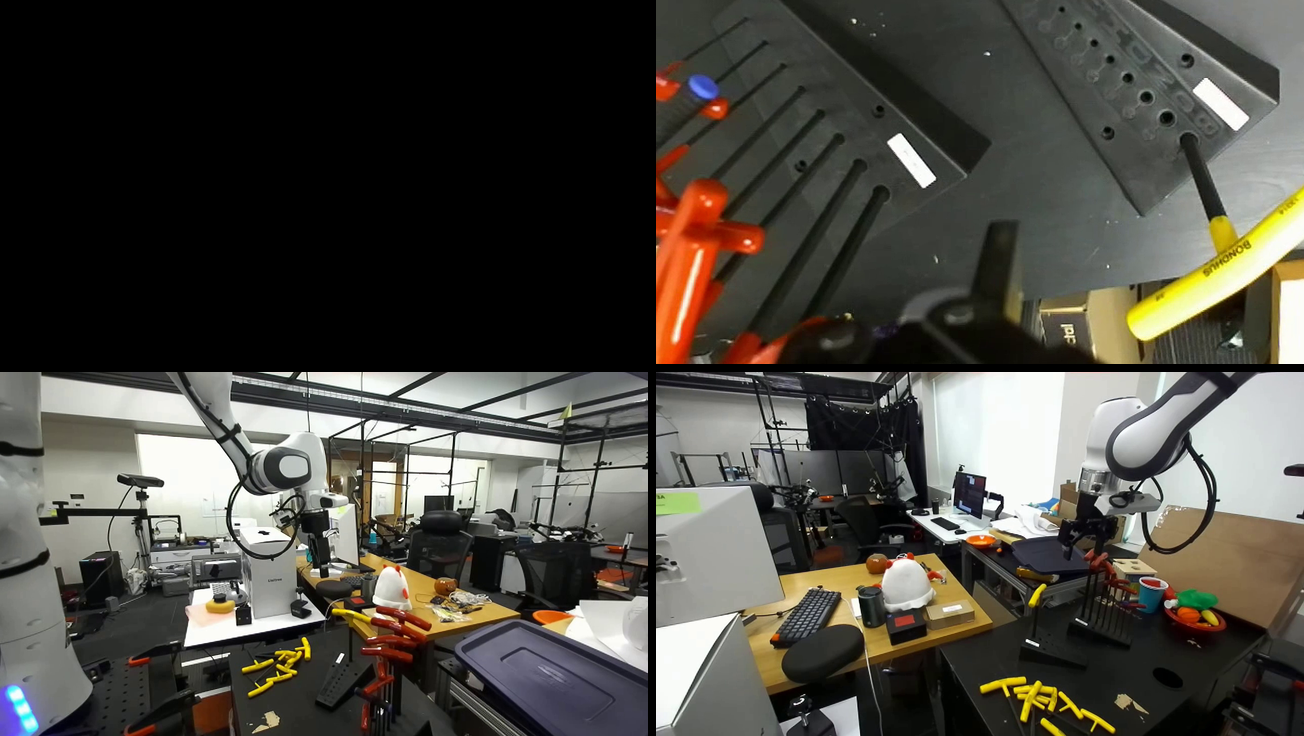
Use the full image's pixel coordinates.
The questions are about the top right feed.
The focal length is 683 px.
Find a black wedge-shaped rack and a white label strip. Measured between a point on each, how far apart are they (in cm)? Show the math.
Black wedge-shaped rack: at (1116, 102), depth: about 48.4 cm
White label strip: at (1221, 104), depth: about 47.4 cm
Gap across the image: about 7.2 cm
Depth gap = 48.4 - 47.4 = 1.0 cm
Distance = sqrt(gap across the image^2 + depth gap^2) = sqrt(7.2^2 + 1.0^2) = 7.3 cm
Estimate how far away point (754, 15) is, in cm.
46.8
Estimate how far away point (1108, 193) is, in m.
0.56
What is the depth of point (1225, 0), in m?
0.49
